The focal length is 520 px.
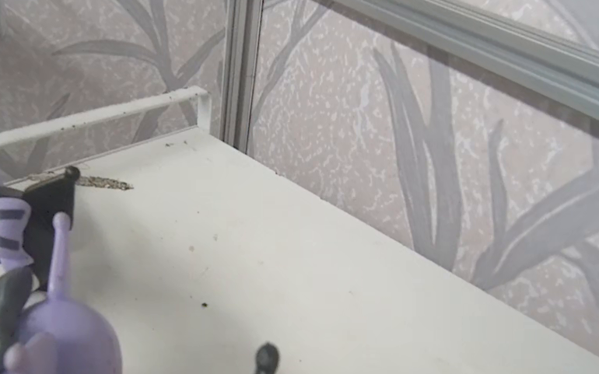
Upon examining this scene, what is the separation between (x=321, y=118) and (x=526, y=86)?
0.285m

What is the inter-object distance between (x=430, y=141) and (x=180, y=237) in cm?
34.6

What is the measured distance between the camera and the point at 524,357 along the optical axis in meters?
0.207

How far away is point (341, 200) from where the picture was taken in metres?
0.644

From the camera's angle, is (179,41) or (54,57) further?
(179,41)

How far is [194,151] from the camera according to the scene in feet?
1.014

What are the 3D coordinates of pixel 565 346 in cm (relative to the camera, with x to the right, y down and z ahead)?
(10.6, 6.1, 21.7)

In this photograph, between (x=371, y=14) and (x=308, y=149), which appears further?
(x=308, y=149)

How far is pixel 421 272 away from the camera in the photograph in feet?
0.799

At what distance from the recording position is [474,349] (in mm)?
206

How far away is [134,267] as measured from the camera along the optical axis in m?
0.212

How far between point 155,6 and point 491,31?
1.363ft

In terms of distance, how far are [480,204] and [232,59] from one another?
39.7 cm

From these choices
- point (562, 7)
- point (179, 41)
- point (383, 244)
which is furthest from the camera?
point (179, 41)

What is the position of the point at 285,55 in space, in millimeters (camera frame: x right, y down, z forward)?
(-23, -150, 692)

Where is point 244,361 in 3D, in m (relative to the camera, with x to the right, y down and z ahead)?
(-0.020, 0.058, 0.179)

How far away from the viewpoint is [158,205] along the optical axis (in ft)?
0.834

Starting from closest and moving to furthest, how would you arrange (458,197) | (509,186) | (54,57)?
(509,186), (458,197), (54,57)

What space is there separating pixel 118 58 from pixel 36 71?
101mm

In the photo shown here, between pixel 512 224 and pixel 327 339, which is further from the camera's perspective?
pixel 512 224

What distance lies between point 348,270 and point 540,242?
0.275 metres

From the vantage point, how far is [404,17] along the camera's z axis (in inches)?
19.21

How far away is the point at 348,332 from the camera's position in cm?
20.1
